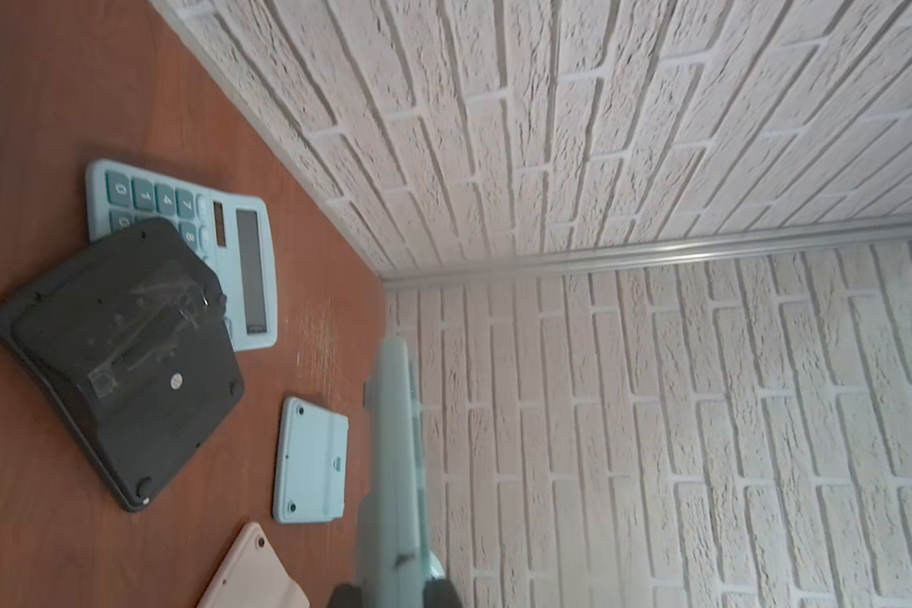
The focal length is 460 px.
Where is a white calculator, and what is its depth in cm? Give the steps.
Location: (219, 221)
Opposite edges: (97, 160), (277, 297)
Apparent size = sqrt((277 - 97)^2 + (297 - 160)^2) = 226 px
Physical size ≈ 16.1 cm
Depth = focal length * physical size / apparent size = 460 * 16.1 / 226 = 32.8 cm
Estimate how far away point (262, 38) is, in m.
0.421
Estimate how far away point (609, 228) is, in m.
0.762
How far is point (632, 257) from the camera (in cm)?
81.8
